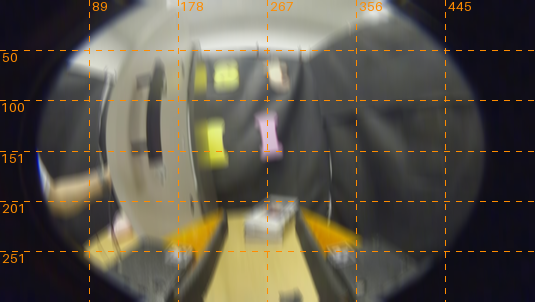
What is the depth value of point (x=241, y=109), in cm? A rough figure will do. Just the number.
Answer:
88
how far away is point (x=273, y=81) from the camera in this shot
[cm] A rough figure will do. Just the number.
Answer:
91
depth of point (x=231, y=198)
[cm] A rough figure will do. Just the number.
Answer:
87
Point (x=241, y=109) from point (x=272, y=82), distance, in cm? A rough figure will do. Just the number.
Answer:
30
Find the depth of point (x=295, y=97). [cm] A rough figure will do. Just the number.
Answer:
92
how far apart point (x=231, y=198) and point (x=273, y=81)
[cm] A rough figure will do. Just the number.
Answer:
90
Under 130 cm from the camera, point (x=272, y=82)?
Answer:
Yes
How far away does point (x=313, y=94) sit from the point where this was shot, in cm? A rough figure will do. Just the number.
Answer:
94
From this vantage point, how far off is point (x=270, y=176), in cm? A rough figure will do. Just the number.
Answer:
90
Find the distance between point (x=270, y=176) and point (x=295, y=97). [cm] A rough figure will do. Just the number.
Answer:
60
